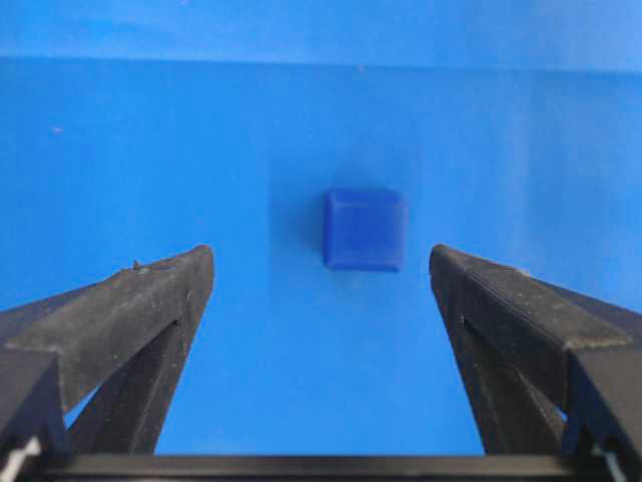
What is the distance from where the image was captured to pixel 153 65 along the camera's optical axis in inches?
13.38

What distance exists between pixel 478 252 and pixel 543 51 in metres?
0.11

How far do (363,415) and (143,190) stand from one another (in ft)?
0.59

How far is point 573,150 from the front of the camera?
1.155ft

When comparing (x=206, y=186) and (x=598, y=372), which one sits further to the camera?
(x=206, y=186)

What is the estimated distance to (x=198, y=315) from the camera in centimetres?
15.7

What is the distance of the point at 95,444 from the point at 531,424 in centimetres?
8.5

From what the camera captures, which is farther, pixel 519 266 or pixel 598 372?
pixel 519 266

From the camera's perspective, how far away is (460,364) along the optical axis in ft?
0.46

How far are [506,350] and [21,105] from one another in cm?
31.1

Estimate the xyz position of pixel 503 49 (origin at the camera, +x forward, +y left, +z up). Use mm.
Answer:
(342, -104, 100)

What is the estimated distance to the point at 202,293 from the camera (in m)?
0.16

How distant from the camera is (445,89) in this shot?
345 mm

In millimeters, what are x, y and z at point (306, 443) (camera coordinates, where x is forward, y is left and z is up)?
(372, 2, -120)

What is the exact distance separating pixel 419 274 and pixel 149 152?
16.4 centimetres

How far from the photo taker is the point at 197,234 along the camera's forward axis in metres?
0.35

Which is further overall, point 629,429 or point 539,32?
point 539,32

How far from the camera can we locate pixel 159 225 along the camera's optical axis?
0.35m

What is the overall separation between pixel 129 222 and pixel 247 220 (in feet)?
0.21

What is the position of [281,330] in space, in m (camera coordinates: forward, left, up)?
(0.362, 0.016, -0.053)

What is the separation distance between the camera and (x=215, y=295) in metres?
0.36
